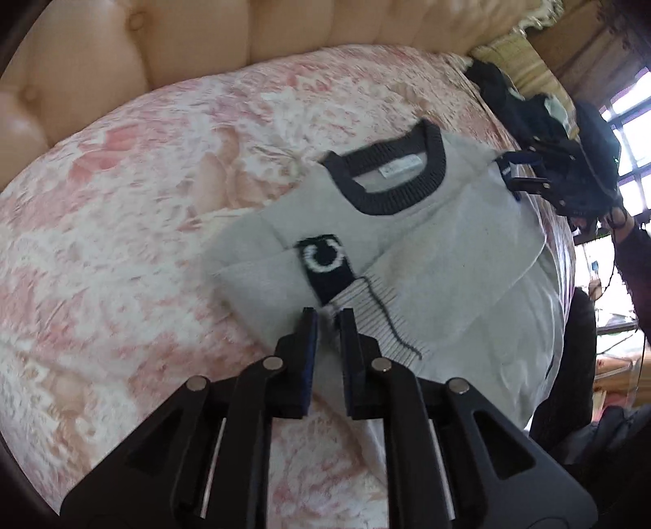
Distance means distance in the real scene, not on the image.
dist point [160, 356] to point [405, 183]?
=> roughly 22.6 centimetres
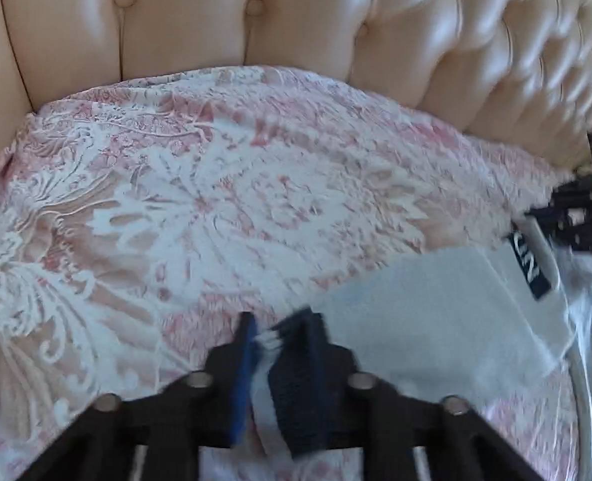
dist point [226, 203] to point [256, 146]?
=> roughly 5.4 centimetres
